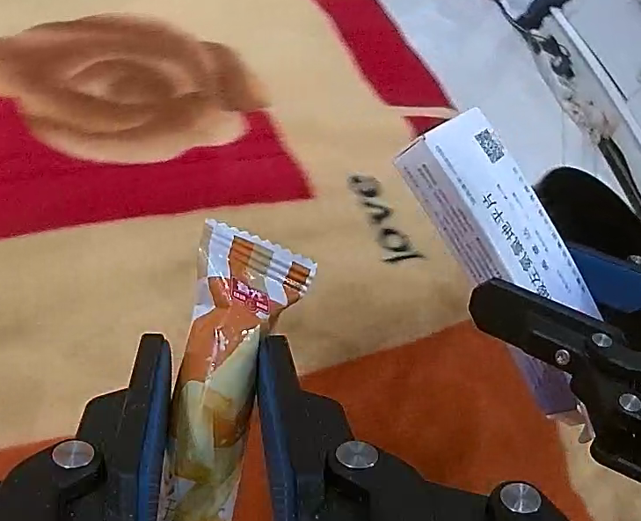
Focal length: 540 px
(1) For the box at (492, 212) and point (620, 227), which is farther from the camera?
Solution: Point (620, 227)
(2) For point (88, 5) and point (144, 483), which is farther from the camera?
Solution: Point (88, 5)
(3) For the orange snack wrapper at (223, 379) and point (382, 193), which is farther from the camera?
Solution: Point (382, 193)
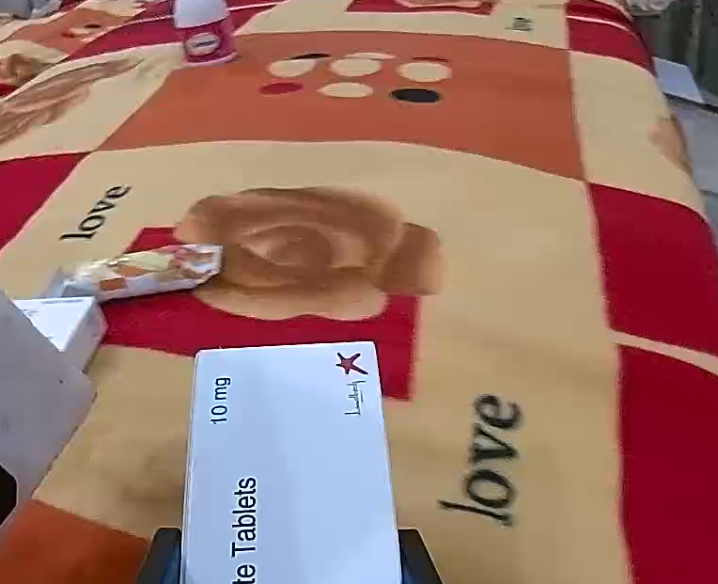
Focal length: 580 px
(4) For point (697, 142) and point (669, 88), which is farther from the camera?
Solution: Point (697, 142)
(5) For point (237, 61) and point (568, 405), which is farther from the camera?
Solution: Point (237, 61)
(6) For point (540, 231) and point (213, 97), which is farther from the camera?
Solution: Point (213, 97)
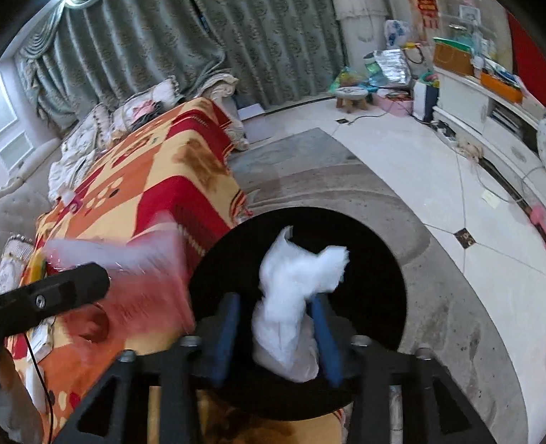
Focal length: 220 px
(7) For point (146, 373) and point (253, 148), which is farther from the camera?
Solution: Point (253, 148)
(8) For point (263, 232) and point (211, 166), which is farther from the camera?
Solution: Point (211, 166)
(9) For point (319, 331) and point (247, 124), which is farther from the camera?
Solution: Point (247, 124)
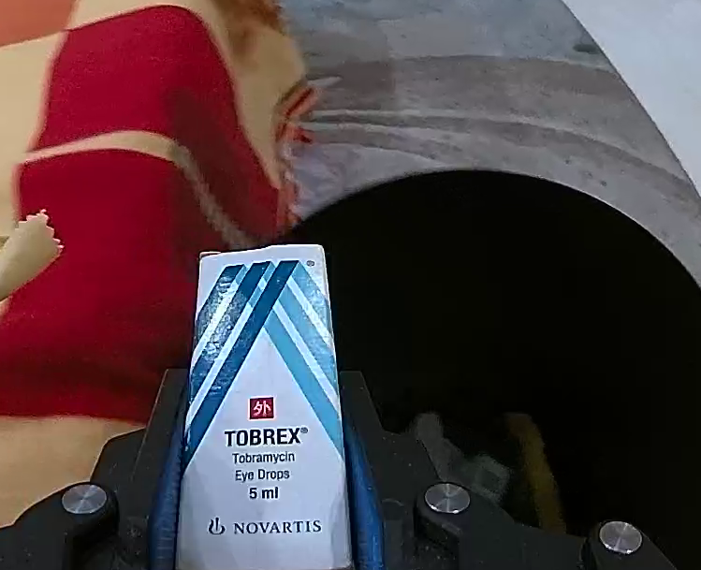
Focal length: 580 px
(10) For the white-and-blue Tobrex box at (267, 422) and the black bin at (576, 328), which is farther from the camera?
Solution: The black bin
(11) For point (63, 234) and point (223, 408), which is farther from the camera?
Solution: Point (63, 234)
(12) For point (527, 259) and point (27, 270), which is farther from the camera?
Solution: Point (527, 259)
